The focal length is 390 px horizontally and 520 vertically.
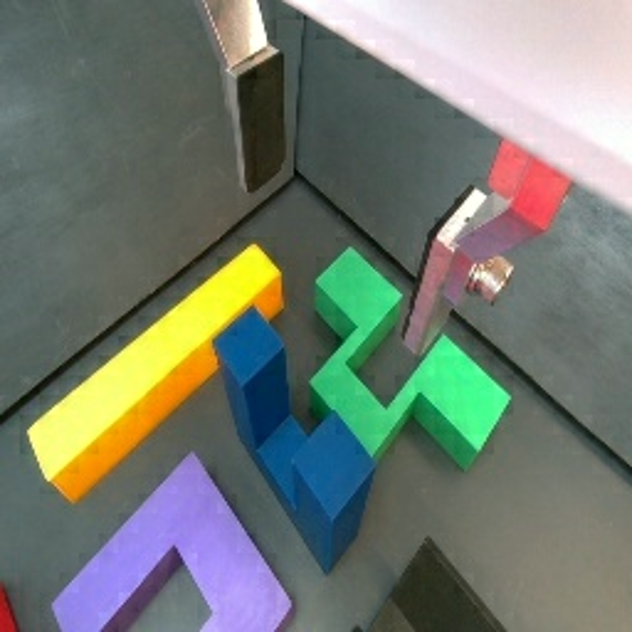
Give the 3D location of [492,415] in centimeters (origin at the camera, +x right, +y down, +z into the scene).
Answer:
(13.1, 5.2, 27.3)

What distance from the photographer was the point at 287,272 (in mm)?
375

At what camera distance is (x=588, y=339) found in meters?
0.292

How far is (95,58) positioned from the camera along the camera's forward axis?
320mm

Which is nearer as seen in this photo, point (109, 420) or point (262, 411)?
point (262, 411)

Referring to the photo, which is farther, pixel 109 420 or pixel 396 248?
pixel 396 248

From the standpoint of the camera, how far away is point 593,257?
0.953 ft

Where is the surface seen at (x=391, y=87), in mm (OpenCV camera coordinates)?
(80, -168, 373)

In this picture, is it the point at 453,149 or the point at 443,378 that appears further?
the point at 453,149

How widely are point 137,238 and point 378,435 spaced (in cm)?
24.5

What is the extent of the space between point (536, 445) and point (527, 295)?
0.295 ft

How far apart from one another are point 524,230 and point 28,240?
0.345 m

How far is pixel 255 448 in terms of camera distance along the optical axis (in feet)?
0.842

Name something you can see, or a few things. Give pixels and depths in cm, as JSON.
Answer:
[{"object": "long yellow bar", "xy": [161, 371], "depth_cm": 28.2}, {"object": "green zigzag block", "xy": [462, 396], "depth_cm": 28.0}]

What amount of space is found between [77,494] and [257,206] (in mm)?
259

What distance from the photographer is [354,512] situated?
0.681 ft

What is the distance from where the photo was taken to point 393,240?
37.4 cm

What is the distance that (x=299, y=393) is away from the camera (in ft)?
1.034
